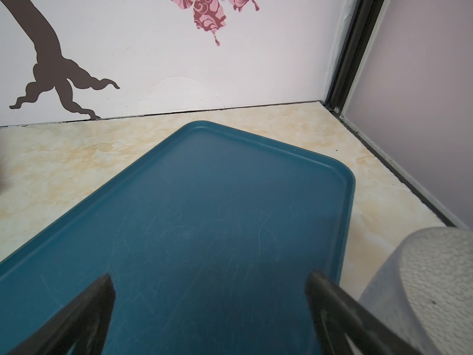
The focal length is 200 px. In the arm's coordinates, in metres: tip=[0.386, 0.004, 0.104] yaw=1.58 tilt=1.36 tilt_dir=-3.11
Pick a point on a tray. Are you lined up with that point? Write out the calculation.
Tray: pixel (210, 200)
Going straight down, the gripper lands at: (215, 338)
Error right in the image ≈ -0.003 m
Error up in the image ≈ 0.127 m
Image right, in the arm's axes = (cos(yaw), sin(yaw)) = (cos(1.58), sin(1.58)) = (-0.009, 1.000)
Image up, in the arm's axes = (-sin(yaw), cos(yaw)) = (-1.000, -0.009)
Move = error right * image right + error up * image up = -0.003 * (-0.009, 1.000) + 0.127 * (-1.000, -0.009) = (-0.127, -0.004) m
Goal = tip + move = (0.386, 0.004) + (-0.127, -0.004) = (0.259, 0.000) m
Length of the move = sqrt((-0.127)^2 + (-0.004)^2) = 0.127 m
Lined up (within 0.02 m)? 0.127 >= 0.02, so no
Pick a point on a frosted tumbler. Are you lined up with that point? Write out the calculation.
Frosted tumbler: pixel (440, 292)
Going straight down, the gripper lands at: (215, 338)
Error right in the image ≈ 0.093 m
Error up in the image ≈ -0.010 m (measured in the arm's xy plane; from this camera angle, the point appears above the landing spot)
Image right, in the arm's axes = (cos(yaw), sin(yaw)) = (cos(1.58), sin(1.58)) = (-0.009, 1.000)
Image up, in the arm's axes = (-sin(yaw), cos(yaw)) = (-1.000, -0.009)
Move = error right * image right + error up * image up = 0.093 * (-0.009, 1.000) + (-0.010) * (-1.000, -0.009) = (0.009, 0.093) m
Goal = tip + move = (0.386, 0.004) + (0.009, 0.093) = (0.395, 0.097) m
Length of the move = sqrt(0.009^2 + 0.093^2) = 0.093 m
Lined up (within 0.02 m)? 0.093 >= 0.02, so no
